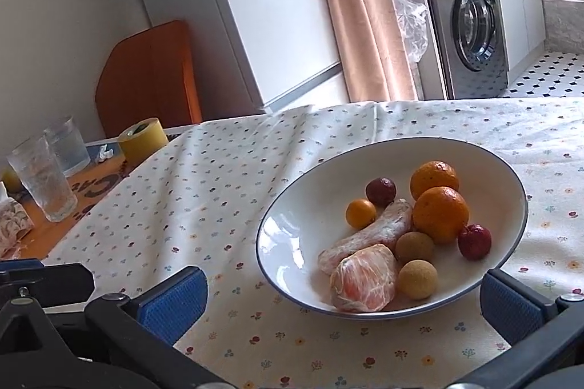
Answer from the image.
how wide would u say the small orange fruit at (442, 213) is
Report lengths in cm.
about 4.0 cm
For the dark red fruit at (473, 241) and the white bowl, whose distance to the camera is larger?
the white bowl
